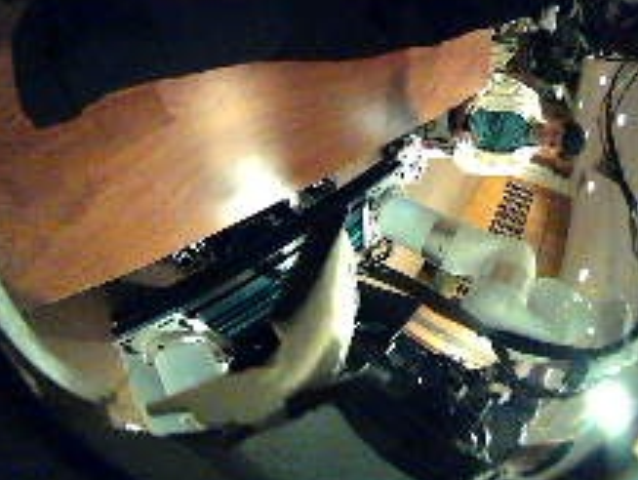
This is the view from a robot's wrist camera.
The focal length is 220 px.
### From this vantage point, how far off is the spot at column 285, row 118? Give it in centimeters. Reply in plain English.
Somewhere near 16.1 cm.

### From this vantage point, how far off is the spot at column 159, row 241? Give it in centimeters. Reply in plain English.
Somewhere near 16.1 cm.

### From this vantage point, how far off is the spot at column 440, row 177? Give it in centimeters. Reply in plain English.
Somewhere near 277.3 cm.

